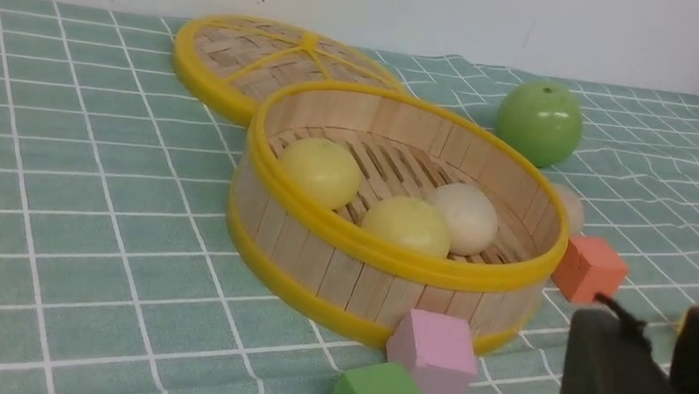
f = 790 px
Input: Depth reading at the spot at [31, 77]?
Output: about 0.575 m
Input: Camera-to-spot at [305, 182] range?
Output: about 0.478 m
Input: Estimate depth: the spot at [394, 200].
Output: about 0.492 m
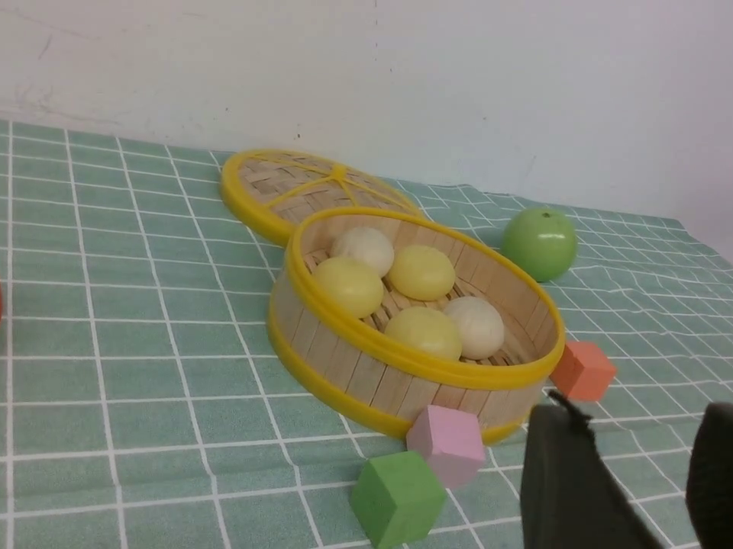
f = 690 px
Input: Depth reading at the spot at [505, 496]?
Output: about 0.438 m
Input: Camera-to-spot at [611, 207] range?
Output: about 1.084 m
Input: Estimate depth: the spot at [183, 387].
Output: about 0.426 m
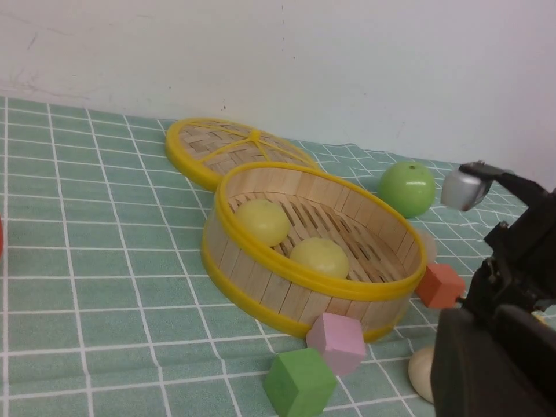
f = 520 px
Input: Depth reading at the spot at [532, 98]?
Output: about 1.058 m
Input: Camera-to-spot at [206, 178] range?
Output: about 0.627 m
Input: Estimate depth: the spot at [476, 325].
Output: about 0.104 m
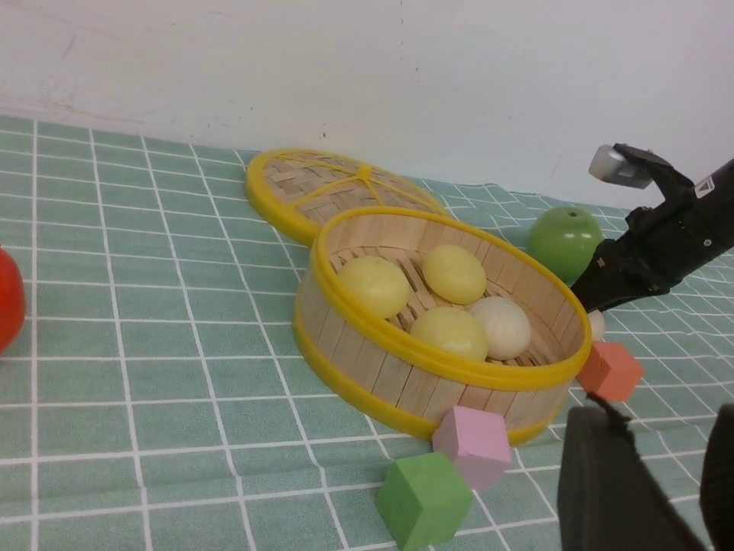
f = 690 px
Input: Depth reading at the spot at [86, 383]?
Output: about 0.400 m
Input: Camera-to-spot at [391, 373] range?
Output: about 0.439 m
Input: Estimate depth: the spot at [161, 503].
Output: about 0.346 m
